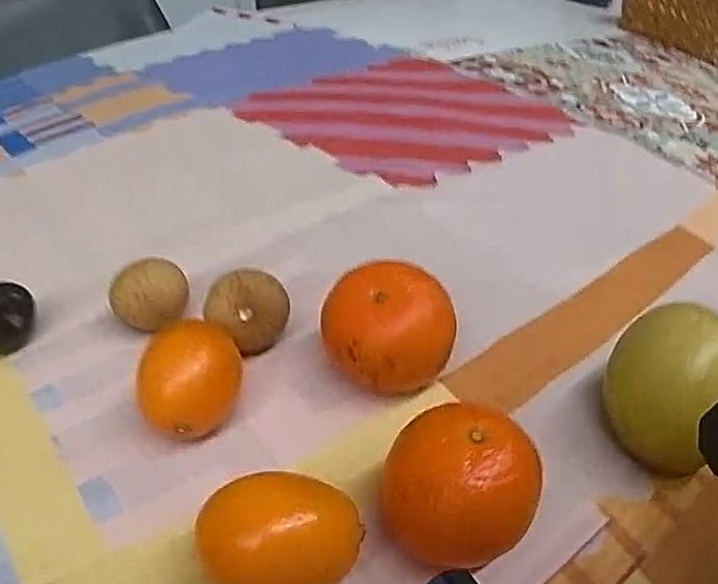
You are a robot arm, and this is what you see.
Which of the surface at [559, 94] and the surface at [518, 386] is at the greater distance from the camera? Tell me briefly.
=> The more distant is the surface at [559, 94].
Which of the surface at [91, 366] and the surface at [31, 435] is at the greater distance from the camera? Tell me briefly.
=> The more distant is the surface at [91, 366].
Which of the surface at [268, 305] and the surface at [558, 265] is at the greater distance from the camera? Tell me briefly.
=> The more distant is the surface at [558, 265].
Depth reading at the surface at [576, 337]? Tell me briefly.
=> 227 millimeters.
